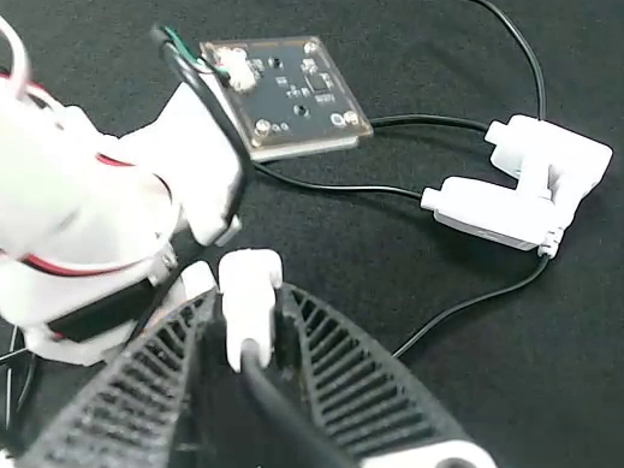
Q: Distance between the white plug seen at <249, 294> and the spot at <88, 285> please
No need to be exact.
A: About 0.05 m.
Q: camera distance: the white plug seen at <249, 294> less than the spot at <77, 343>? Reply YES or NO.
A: YES.
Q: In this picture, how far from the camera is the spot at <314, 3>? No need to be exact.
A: About 0.35 m.
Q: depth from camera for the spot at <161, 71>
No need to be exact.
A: About 0.31 m.
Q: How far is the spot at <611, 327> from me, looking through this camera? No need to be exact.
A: About 0.25 m.
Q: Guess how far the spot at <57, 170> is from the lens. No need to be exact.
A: About 0.13 m.
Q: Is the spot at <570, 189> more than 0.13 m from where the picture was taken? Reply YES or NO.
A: YES.
